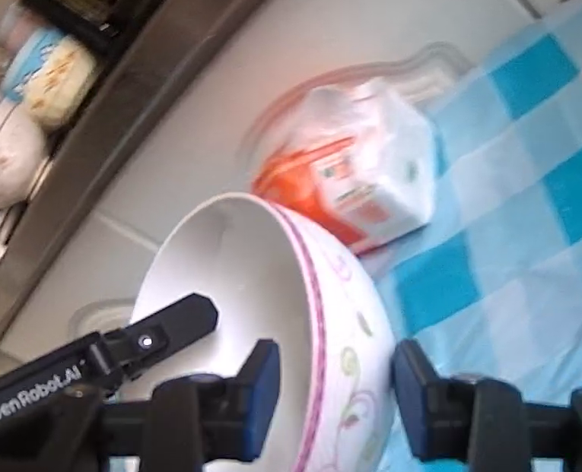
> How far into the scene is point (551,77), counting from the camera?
about 33.1 cm
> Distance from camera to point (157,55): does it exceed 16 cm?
yes
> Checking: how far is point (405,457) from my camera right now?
about 28.3 cm
